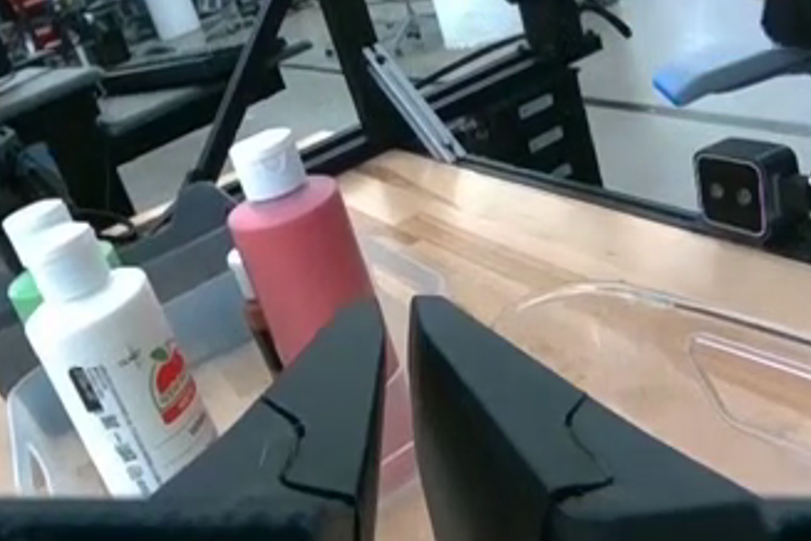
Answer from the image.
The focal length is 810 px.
Packing a shelf left to right in the order shown in the photo, does the white bottle near (102, 341) go in after or before the white cap near (269, 165)? -> before
If the white cap near (269, 165) and the white bottle near (102, 341) were packed into a tray keeping their left-to-right order from the photo, which end would the white cap near (269, 165) go in, left or right? -> right
